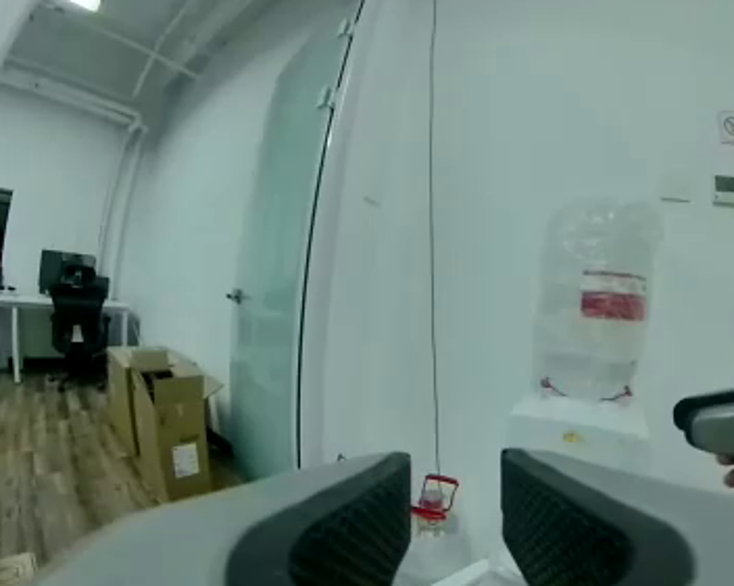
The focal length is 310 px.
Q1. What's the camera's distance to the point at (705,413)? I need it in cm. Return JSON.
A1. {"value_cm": 10.0}

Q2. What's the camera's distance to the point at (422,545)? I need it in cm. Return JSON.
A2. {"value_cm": 70.2}

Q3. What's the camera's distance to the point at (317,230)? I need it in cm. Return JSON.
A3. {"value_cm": 103.9}

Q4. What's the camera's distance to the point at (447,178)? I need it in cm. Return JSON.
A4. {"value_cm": 105.7}

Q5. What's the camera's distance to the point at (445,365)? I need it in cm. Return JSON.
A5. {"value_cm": 100.5}

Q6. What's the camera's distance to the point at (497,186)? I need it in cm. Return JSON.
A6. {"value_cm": 93.6}

